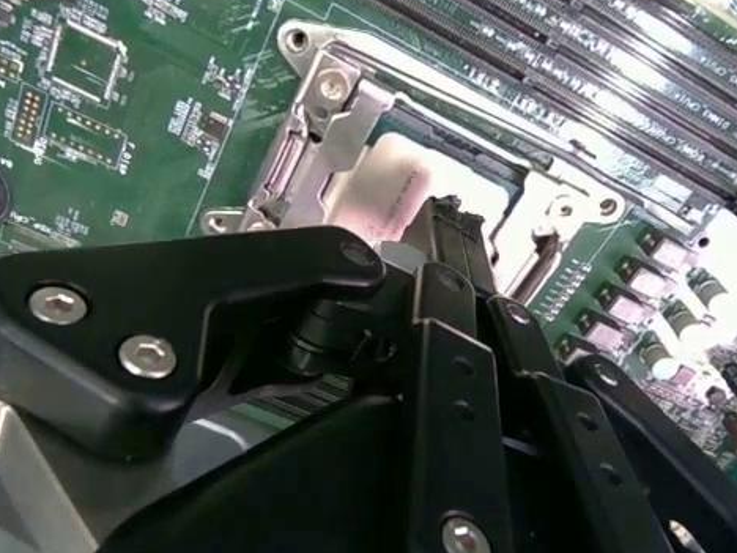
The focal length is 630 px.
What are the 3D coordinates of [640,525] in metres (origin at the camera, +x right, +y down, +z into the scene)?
(0.034, 0.032, 0.077)

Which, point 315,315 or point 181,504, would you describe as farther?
point 315,315

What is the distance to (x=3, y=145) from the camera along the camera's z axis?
170 millimetres

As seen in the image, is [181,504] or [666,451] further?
[666,451]

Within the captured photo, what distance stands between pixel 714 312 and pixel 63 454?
6.75 inches

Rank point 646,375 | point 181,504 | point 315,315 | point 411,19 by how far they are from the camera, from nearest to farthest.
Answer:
1. point 181,504
2. point 315,315
3. point 411,19
4. point 646,375

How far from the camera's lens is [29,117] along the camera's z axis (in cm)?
16.6

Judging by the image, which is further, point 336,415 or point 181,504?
point 336,415

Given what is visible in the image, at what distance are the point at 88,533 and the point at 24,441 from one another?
1.5cm

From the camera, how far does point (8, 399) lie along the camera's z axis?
74 mm

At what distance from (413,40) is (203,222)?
0.076 metres

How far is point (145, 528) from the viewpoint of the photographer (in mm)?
60

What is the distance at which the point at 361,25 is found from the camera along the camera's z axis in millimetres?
151

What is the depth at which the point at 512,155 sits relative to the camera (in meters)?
0.162

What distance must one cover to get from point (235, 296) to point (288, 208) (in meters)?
0.080

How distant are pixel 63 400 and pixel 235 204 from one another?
11.0 centimetres

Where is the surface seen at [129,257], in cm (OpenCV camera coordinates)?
(-3.3, -0.3, 8.8)

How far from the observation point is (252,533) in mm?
64

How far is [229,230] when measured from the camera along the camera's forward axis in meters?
0.179

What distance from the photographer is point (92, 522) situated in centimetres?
6.7

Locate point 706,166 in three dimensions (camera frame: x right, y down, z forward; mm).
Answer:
(91, -30, 163)

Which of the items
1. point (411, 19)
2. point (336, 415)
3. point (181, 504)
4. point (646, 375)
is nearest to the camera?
point (181, 504)

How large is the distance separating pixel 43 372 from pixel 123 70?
11.2 centimetres
